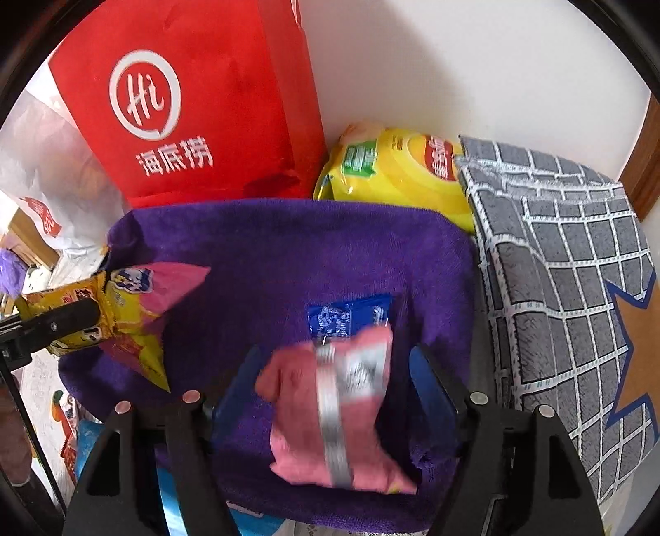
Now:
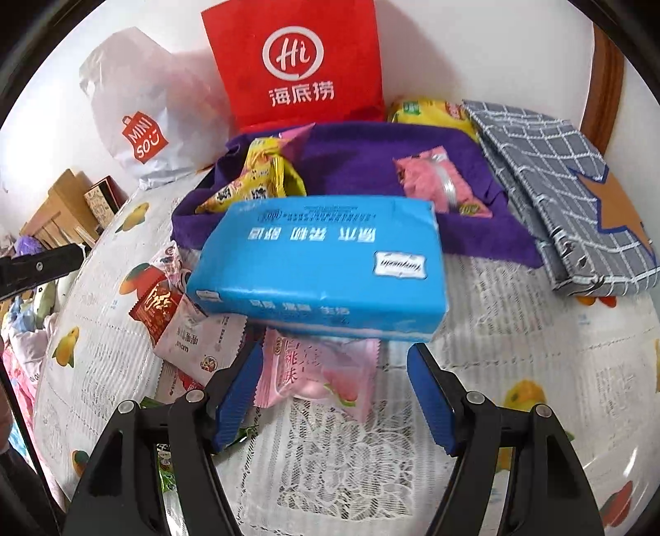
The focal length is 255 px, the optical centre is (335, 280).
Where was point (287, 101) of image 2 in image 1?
[159, 170]
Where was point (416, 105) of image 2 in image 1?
[369, 154]
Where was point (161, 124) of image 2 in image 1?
[47, 206]
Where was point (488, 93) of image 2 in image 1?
[505, 126]
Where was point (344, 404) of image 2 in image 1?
out of view
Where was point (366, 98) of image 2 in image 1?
[265, 161]
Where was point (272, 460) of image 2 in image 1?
out of view
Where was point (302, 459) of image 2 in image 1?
out of view
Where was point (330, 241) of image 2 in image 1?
out of view
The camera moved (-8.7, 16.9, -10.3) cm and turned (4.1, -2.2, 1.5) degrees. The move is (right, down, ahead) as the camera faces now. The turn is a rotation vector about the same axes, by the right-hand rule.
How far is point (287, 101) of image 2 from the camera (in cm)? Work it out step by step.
In image 1: (159, 170)
Lens distortion: too large to triangulate
Depth ≈ 29.0 cm
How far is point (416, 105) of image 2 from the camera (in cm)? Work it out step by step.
In image 1: (369, 154)
Lens distortion: too large to triangulate
Depth ≈ 30.2 cm
